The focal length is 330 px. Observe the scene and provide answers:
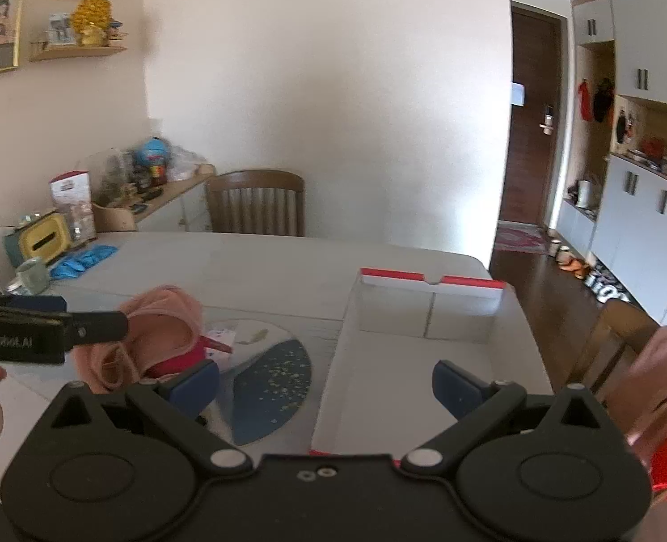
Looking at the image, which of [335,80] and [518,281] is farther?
[518,281]

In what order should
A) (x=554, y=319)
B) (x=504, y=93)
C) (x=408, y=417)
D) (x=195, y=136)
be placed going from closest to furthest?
(x=408, y=417), (x=504, y=93), (x=195, y=136), (x=554, y=319)

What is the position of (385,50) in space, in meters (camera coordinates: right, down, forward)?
(0.207, -0.876, 1.102)

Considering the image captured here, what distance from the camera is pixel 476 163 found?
1.269 meters

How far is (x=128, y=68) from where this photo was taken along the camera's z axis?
109.5cm

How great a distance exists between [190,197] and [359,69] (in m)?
0.857

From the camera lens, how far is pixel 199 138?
138.2 cm

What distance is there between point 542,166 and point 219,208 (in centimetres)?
284.9

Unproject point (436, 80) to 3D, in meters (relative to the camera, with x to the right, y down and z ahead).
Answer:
(0.409, -0.764, 1.131)

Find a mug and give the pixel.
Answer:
[33, 277]

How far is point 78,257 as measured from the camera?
71.7cm

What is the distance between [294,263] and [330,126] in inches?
32.91

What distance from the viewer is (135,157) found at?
1.275m

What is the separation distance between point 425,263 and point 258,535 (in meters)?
0.690

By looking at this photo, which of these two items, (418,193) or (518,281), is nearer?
(418,193)

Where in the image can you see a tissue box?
(38, 241)

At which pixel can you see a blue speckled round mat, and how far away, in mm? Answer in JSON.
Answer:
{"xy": [272, 391], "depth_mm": 403}

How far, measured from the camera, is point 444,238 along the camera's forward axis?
1458mm

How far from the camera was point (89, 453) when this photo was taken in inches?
1.77

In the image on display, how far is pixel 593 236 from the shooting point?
79.56 inches
